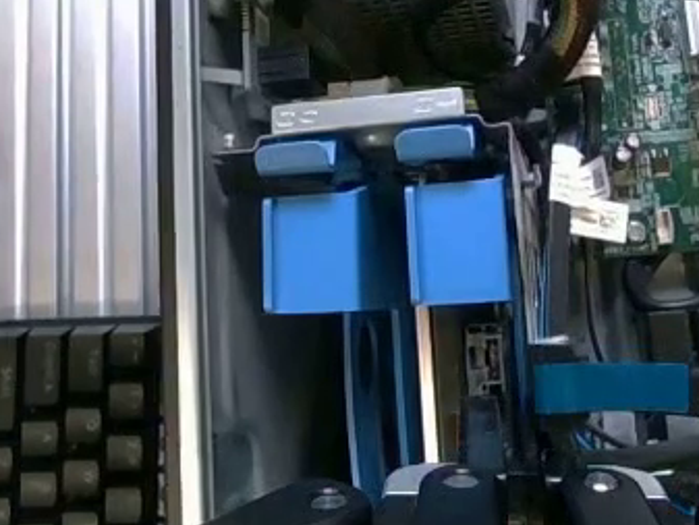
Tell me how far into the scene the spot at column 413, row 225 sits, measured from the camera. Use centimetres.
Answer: 17.2 cm
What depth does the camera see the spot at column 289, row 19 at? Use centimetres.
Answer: 21.5 cm
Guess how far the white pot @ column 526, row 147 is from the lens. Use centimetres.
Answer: Not visible
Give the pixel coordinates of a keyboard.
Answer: column 48, row 474
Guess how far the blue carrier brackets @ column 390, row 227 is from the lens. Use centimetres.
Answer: 19.5 cm
